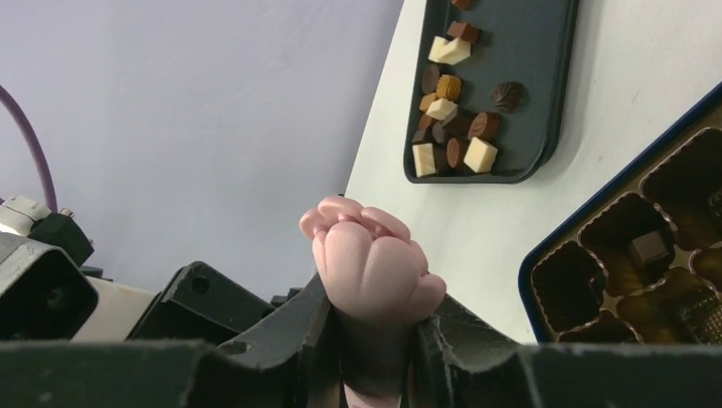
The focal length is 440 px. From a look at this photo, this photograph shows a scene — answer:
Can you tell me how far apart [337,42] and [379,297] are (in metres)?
0.674

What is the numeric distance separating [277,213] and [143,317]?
0.642m

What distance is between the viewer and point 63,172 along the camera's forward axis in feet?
2.298

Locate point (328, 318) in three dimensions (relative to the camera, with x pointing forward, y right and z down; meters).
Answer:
(0.097, -0.007, 0.026)

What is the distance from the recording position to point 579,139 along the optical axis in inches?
12.17

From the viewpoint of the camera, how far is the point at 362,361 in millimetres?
117

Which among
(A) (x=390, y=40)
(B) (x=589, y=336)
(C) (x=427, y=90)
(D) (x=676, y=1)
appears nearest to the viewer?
(B) (x=589, y=336)

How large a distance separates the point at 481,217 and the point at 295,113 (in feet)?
1.451

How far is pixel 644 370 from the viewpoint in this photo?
0.031 meters

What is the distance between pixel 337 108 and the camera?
0.763 m

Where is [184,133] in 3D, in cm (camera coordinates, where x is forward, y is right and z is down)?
(71.9, -28.6, -11.5)

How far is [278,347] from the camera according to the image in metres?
0.074

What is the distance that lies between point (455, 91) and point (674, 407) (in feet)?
1.540

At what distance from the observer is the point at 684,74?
244mm

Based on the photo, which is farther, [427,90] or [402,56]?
[402,56]

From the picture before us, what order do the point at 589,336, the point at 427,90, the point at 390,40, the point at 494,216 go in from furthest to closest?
the point at 390,40
the point at 427,90
the point at 494,216
the point at 589,336

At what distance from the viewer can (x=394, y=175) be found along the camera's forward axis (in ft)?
1.989

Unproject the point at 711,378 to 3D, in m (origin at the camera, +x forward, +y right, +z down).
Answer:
(0.031, 0.026, 0.013)

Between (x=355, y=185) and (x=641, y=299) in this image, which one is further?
(x=355, y=185)

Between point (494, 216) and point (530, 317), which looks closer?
point (530, 317)

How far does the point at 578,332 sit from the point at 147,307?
0.726 ft

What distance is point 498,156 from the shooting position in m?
0.396

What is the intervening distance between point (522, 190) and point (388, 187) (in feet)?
0.913
